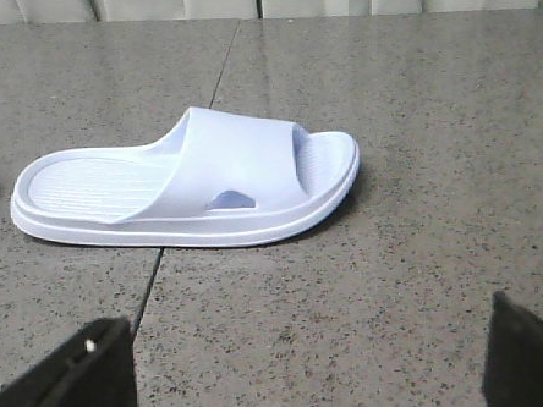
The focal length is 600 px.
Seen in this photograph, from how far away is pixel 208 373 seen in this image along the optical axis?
12.49 inches

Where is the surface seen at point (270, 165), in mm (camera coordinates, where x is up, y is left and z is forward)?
(25, 0, 394)

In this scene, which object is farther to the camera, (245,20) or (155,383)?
(245,20)

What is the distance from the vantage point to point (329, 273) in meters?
0.369

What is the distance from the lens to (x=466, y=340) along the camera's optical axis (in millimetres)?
320

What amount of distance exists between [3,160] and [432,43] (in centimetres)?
43.0

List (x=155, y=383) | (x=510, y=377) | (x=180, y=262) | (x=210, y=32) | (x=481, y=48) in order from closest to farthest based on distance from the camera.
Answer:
1. (x=510, y=377)
2. (x=155, y=383)
3. (x=180, y=262)
4. (x=481, y=48)
5. (x=210, y=32)

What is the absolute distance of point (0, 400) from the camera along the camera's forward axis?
0.086 meters

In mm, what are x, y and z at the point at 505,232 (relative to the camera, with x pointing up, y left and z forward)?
(-19, -151, 386)

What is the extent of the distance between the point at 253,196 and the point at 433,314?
132 mm

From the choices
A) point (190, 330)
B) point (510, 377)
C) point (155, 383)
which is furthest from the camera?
point (190, 330)

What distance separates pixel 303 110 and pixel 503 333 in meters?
0.442

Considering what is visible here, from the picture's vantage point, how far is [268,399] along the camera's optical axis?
0.991 feet

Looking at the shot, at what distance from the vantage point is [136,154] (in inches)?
17.55

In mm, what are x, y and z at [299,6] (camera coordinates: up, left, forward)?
(234, -33, 713)

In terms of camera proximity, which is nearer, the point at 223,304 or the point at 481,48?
the point at 223,304

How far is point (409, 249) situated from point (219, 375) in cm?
14.3

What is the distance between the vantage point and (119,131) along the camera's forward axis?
1.727 ft

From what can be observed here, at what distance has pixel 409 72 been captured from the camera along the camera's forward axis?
579 mm

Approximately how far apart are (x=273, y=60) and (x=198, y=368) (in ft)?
1.263

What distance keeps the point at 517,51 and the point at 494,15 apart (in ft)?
0.335

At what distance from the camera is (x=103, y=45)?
681mm

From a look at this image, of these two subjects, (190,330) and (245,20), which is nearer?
(190,330)
